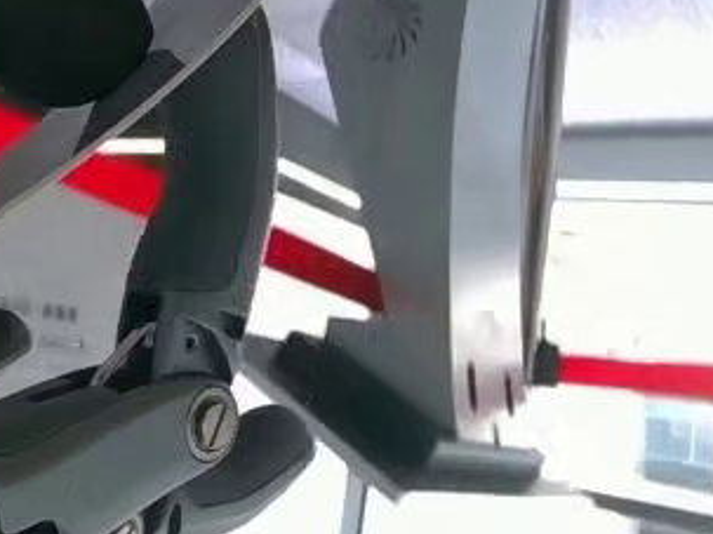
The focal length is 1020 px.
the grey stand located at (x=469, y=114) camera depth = 1.208 m
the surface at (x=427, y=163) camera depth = 1.201 m
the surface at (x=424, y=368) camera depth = 1.176 m
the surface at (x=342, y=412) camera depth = 1.127 m
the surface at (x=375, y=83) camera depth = 1.245 m
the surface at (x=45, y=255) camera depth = 3.518 m
